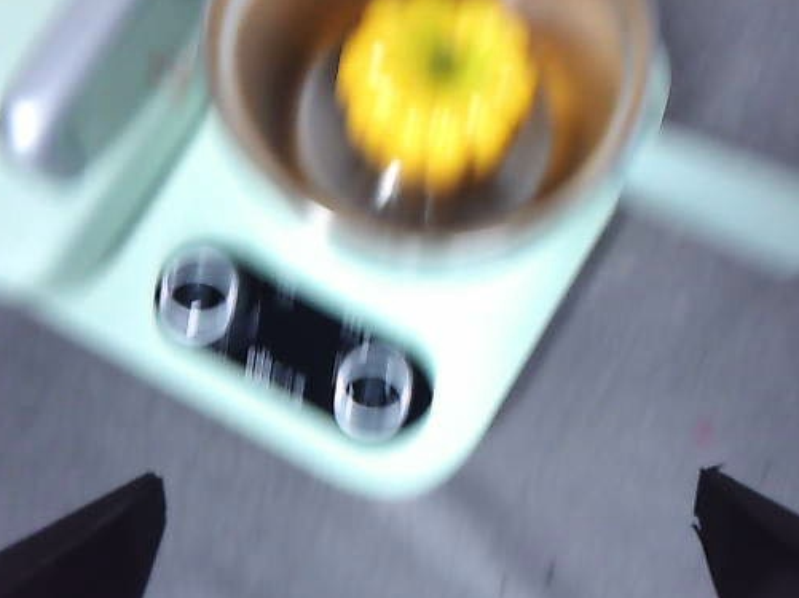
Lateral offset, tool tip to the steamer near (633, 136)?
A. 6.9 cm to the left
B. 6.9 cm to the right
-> B
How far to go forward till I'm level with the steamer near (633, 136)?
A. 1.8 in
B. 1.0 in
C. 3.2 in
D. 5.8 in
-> D
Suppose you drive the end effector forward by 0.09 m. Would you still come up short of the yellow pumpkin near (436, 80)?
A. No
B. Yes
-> B
